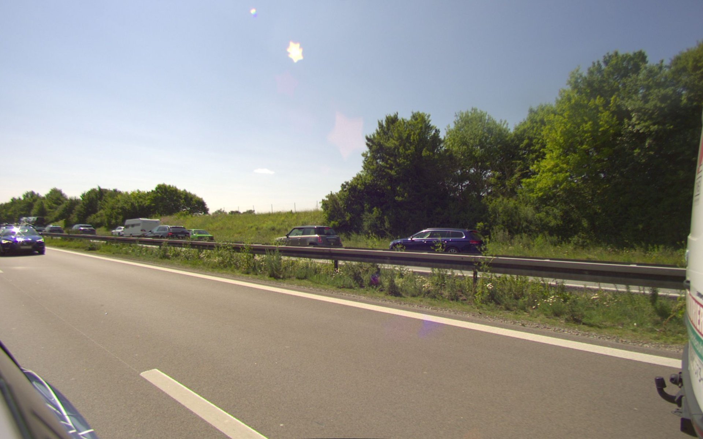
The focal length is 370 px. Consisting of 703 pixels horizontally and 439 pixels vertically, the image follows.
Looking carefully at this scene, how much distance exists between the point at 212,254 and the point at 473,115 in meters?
12.6

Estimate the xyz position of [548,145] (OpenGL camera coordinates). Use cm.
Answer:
(1772, 625, -3199)

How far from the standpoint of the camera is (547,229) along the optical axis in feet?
87.1

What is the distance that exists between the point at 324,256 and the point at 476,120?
792cm

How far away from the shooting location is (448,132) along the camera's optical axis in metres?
2.47

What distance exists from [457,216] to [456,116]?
3060 centimetres

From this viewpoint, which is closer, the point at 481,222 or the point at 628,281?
the point at 628,281

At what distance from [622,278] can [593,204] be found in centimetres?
2991

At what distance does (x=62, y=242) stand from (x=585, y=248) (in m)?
38.7

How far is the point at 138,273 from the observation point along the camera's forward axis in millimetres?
11165

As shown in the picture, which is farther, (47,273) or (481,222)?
(481,222)

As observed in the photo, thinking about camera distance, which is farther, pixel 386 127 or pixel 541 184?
pixel 541 184

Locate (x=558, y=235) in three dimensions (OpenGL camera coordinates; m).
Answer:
(15.17, -1.19, -26.02)

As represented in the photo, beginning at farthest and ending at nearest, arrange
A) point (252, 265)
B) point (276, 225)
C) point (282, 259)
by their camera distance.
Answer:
point (276, 225), point (252, 265), point (282, 259)

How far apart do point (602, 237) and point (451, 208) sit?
11.8 m

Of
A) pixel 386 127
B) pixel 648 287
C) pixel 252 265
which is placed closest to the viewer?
pixel 648 287

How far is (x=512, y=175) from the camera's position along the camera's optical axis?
33.4 m

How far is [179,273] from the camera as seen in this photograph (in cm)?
1118

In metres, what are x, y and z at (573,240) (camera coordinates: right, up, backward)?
(15.48, -1.50, -24.87)

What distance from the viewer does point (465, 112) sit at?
240 cm

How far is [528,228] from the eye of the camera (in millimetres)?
27925

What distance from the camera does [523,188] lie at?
28.8m

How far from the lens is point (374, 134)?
2948 mm
